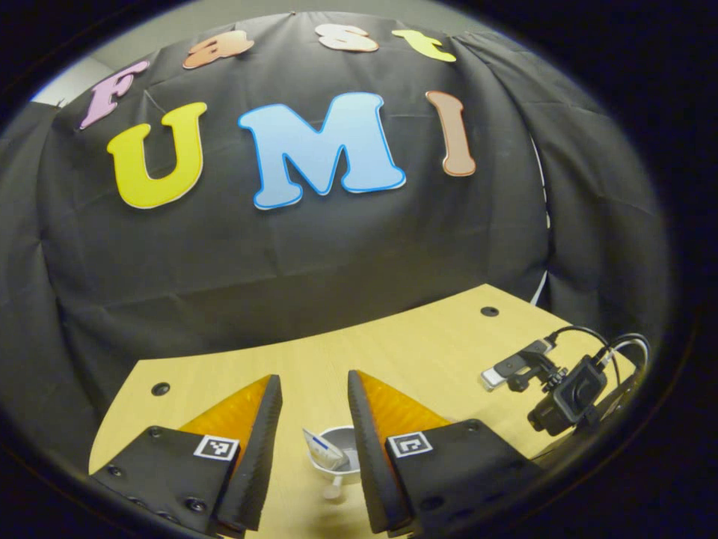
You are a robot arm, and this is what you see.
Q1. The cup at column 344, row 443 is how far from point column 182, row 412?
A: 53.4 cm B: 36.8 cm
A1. B

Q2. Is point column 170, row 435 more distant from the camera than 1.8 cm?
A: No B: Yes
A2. B

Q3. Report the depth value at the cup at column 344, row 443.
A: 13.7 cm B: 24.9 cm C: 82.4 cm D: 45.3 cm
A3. B

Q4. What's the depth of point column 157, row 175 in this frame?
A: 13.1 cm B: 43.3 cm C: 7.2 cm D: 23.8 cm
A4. B

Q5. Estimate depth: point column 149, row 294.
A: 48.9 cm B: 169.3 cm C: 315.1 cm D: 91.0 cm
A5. A

